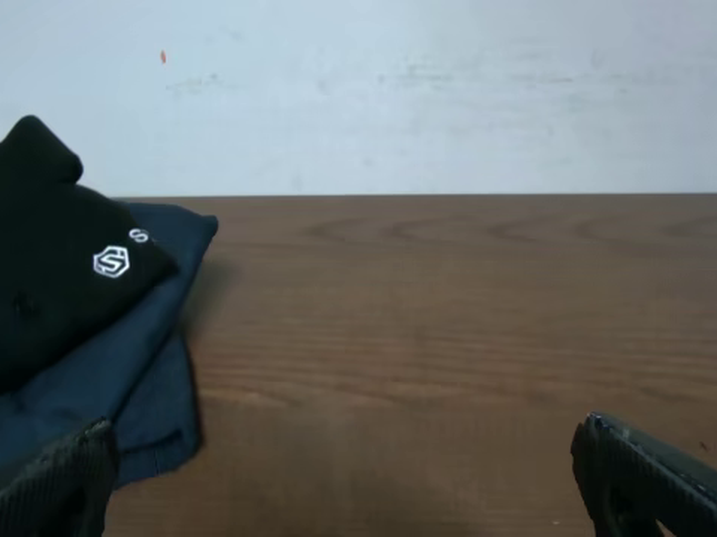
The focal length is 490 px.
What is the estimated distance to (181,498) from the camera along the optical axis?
26.0 centimetres

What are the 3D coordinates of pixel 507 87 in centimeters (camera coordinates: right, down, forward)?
(16.9, -20.6, 55.2)

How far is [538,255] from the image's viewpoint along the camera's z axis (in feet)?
1.60

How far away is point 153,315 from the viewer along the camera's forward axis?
1.025 feet

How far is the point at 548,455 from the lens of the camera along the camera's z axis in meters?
0.29

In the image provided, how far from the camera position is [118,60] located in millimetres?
528

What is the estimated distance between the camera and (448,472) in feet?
0.91

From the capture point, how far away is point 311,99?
0.55m

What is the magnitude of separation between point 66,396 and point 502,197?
51.1cm

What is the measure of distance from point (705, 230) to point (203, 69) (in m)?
0.58

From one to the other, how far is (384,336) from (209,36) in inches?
14.94

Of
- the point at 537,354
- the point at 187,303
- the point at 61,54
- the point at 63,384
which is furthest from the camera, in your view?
the point at 61,54

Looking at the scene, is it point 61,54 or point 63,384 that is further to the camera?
point 61,54

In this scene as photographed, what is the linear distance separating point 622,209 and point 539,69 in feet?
0.63

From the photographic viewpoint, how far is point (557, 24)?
20.49 inches

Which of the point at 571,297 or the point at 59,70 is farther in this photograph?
the point at 59,70

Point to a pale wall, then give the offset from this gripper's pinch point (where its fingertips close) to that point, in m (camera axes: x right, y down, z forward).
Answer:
(466, 90), offset (0.126, -0.237, 0.458)

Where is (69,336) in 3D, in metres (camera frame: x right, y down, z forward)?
(-0.173, 0.041, 0.286)
